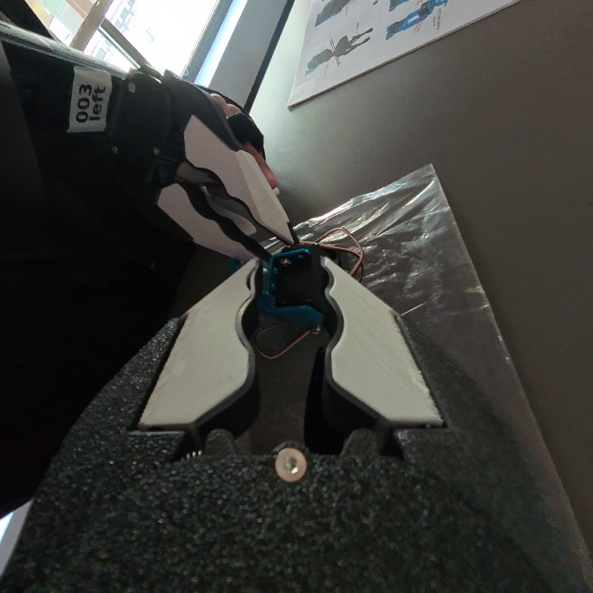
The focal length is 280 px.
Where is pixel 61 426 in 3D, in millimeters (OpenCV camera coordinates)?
(-197, 109, 233)

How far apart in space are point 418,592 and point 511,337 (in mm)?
136

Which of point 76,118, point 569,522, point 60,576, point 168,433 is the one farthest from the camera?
point 76,118

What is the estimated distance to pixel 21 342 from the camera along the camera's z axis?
20.2 cm

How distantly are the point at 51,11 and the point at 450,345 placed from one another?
2.425 metres

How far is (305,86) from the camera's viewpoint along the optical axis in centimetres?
30.8

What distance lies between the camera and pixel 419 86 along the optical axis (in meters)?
0.222

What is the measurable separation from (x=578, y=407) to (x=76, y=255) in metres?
0.328

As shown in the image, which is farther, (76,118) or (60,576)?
(76,118)

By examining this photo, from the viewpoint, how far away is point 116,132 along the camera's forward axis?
19.0 centimetres

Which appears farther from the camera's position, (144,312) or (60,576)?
(144,312)

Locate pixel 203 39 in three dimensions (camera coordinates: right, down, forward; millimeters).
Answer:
(-654, -1797, 1872)

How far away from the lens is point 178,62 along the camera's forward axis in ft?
6.226

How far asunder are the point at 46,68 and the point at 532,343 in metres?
0.276

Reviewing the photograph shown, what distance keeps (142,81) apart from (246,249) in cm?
12.7

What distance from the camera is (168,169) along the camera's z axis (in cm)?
19.1

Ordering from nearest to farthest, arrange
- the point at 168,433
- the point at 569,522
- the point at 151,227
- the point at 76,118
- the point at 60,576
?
the point at 60,576 < the point at 168,433 < the point at 569,522 < the point at 76,118 < the point at 151,227

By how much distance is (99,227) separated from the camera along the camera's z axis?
0.236 metres

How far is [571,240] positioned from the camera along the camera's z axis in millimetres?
138

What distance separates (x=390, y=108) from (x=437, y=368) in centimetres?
24.1

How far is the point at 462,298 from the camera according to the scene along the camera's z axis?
15.6 cm

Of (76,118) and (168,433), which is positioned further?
(76,118)

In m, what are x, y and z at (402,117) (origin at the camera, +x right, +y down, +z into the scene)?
(0.086, -0.145, 0.221)
